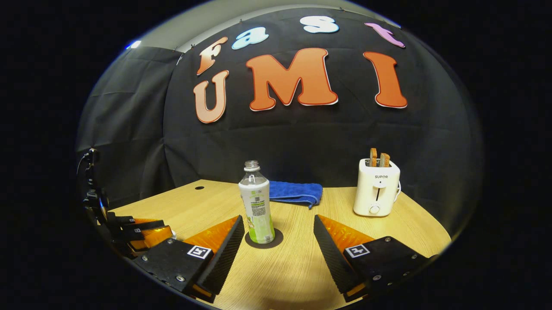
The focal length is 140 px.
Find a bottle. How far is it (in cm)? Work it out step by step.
Position in the image: (257, 202)
Edge pixels: (243, 205), (269, 199)
Apparent size = sqrt((269 - 243)^2 + (205 - 199)^2) = 27 px
Actual size ≈ 4.5 cm
Depth = focal length * actual size / apparent size = 140 * 4.5 / 27 = 23.3 cm
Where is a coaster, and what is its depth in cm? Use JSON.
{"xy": [278, 237], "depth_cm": 25.5}
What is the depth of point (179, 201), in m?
0.418
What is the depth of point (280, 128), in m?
0.478
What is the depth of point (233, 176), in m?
0.608
